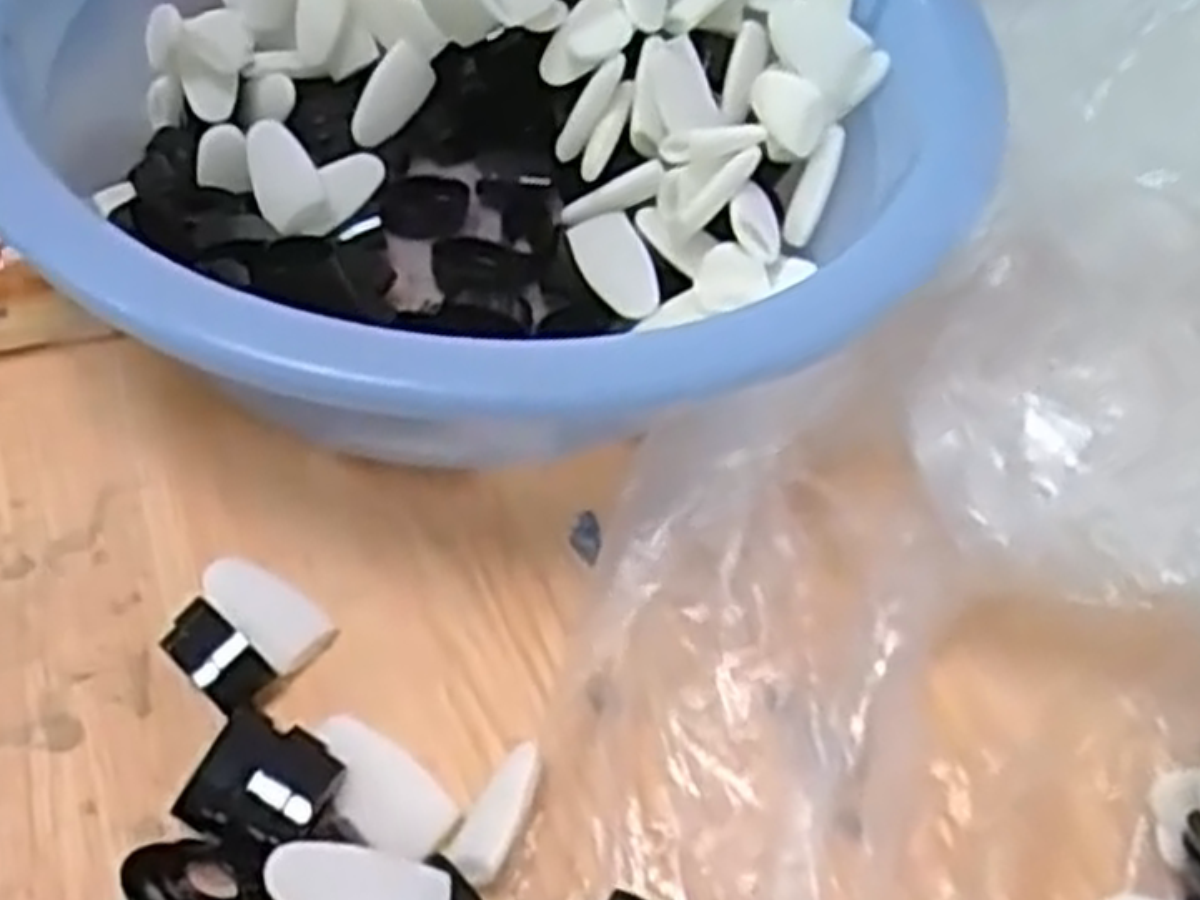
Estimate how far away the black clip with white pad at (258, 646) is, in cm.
37.3
